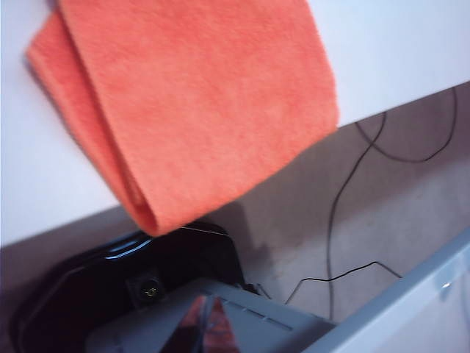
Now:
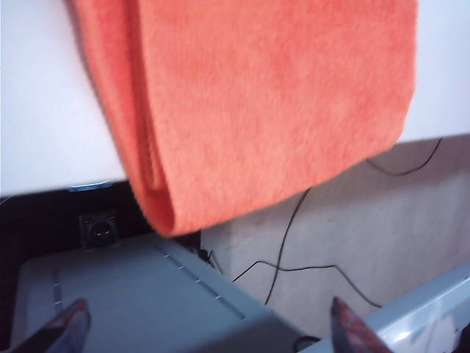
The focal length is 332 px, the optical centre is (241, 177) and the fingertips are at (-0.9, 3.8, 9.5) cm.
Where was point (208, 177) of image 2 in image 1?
[176, 186]
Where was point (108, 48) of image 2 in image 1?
[83, 120]
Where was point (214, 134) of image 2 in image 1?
[174, 154]
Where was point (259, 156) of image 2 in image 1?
[216, 162]
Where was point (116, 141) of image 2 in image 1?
[105, 179]
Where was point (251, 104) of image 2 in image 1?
[197, 127]
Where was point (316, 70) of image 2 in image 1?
[244, 90]
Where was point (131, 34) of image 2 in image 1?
[96, 106]
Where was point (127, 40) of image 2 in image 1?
[94, 111]
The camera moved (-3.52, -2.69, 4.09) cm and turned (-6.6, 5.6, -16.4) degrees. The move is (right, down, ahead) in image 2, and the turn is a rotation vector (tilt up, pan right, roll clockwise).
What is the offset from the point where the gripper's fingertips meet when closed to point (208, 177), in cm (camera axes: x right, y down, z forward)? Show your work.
In image 1: (176, 186)
Lens distortion: small
Without the rotation = (176, 186) rotated by (6.6, -5.6, 16.4) degrees = (147, 124)
Parallax in x = 147 − 208 = -61 px
Pixels from centre = 147 − 241 = -94 px
Depth = (focal length × move right − pixels from centre × move ahead) / parallax = (332 × (-3.52) − (-94) × 4.09) / (-61) = (-1168.64 − (-384.46)) / (-61) = -784.18 / (-61) = 12.9 cm
Right of the camera = (x − centre x) × depth / focal length = (208 − 241) × 12.9 / 332 = -1.3 cm
Down from the camera = (y − centre y) × depth / focal length = (177 − 177) × 12.9 / 332 = 0.0 cm
Offset = (right, down, depth) − fingertips = (-1.3, 0.0, 12.9) − (-0.9, 3.8, 9.5) = (-0.4, -3.8, 3.4) cm
Would the fingertips close on that exact spot? no
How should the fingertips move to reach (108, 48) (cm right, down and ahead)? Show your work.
In image 1: (83, 120)
Lens distortion: small
Without the rotation = (83, 120) rotated by (6.6, -5.6, 16.4) degrees = (66, 24)
Parallax in x = 66 − 108 = -42 px
Pixels from centre = 66 − 241 = -175 px
Depth = (focal length × move right − pixels from centre × move ahead) / parallax = (332 × (-3.52) − (-175) × 4.09) / (-42) = (-1168.64 − (-715.75)) / (-42) = -452.89 / (-42) = 10.8 cm
Right of the camera = (x − centre x) × depth / focal length = (108 − 241) × 10.8 / 332 = -4.3 cm
Down from the camera = (y − centre y) × depth / focal length = (48 − 177) × 10.8 / 332 = -4.2 cm
Offset = (right, down, depth) − fingertips = (-4.3, -4.2, 10.8) − (-0.9, 3.8, 9.5) = (-3.4, -8.0, 1.3) cm
Would the fingertips close on that exact spot? no
